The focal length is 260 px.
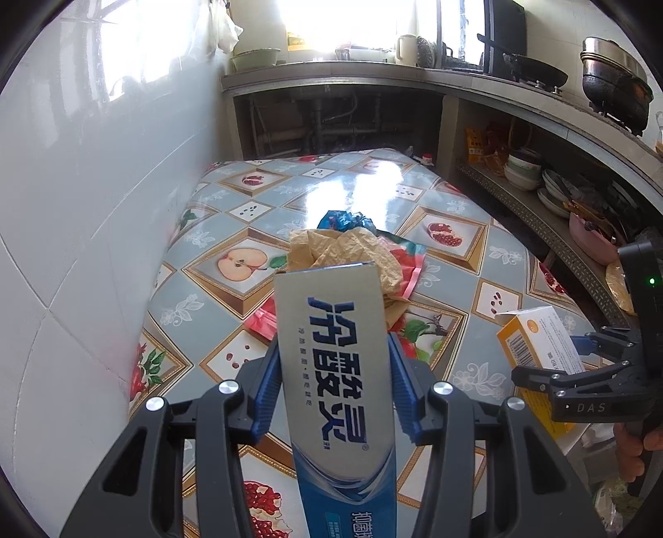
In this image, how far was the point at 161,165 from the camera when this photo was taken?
1.214 ft

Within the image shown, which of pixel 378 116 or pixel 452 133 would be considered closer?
pixel 452 133

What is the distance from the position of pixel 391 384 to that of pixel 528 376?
0.140 m

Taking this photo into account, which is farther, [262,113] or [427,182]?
[262,113]

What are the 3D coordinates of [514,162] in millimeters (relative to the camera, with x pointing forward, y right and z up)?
(725, 711, 454)

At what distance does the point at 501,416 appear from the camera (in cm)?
6.0

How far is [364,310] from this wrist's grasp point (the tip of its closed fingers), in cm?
3.8

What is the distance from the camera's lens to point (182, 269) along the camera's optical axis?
0.311 metres

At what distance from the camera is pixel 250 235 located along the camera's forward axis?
1.225ft

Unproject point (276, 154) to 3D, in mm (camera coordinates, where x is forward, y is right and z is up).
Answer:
(1464, -351, 797)

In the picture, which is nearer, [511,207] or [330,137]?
[511,207]

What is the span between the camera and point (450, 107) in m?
0.860

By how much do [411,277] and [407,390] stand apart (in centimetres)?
23.1

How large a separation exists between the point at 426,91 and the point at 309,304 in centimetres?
143.4

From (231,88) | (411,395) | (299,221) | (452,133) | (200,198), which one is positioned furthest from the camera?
(452,133)

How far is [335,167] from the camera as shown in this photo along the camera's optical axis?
0.578 meters

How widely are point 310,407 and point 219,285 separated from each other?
0.245 metres

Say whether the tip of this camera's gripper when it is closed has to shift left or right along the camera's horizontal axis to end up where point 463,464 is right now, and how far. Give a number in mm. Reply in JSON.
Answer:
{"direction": "right", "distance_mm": 32}

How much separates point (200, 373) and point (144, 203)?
292mm

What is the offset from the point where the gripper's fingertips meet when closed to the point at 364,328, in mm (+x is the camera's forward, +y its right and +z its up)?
(-31, 13, 15)

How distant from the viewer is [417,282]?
294mm

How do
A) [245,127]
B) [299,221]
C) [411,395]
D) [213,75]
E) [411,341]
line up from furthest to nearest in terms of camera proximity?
[245,127]
[213,75]
[299,221]
[411,341]
[411,395]

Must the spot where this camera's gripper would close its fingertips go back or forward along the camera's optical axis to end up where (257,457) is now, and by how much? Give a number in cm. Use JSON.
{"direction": "forward", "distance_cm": 3.1}

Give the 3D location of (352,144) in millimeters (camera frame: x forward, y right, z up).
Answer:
(1381, 127, 809)

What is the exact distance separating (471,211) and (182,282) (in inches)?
19.00

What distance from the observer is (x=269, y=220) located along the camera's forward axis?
1.332ft

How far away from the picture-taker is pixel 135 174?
11.09 inches
